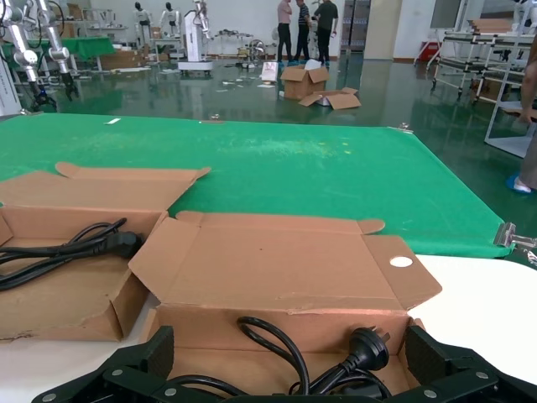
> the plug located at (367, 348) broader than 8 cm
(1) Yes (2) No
2
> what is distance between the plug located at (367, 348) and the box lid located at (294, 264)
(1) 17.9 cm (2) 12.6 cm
2
